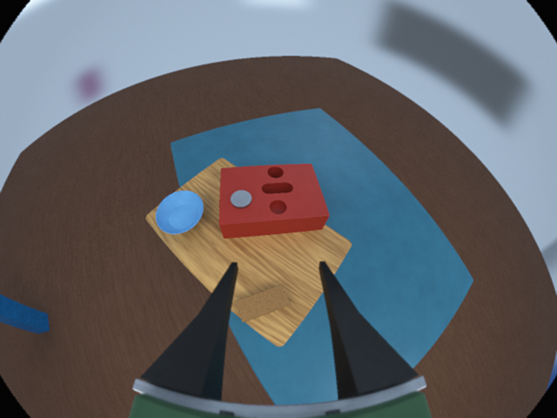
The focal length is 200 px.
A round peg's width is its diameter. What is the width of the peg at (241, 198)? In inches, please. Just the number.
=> 1.5
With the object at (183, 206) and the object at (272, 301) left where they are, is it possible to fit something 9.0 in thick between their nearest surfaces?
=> No.
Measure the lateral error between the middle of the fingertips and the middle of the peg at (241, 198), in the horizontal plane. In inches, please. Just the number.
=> 7.4
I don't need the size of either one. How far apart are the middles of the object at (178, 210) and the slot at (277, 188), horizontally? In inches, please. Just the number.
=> 8.0
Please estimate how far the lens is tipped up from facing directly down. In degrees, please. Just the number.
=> 35
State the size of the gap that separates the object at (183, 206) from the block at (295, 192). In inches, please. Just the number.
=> 1.5
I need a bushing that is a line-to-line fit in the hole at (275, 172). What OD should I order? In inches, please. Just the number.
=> 1.3
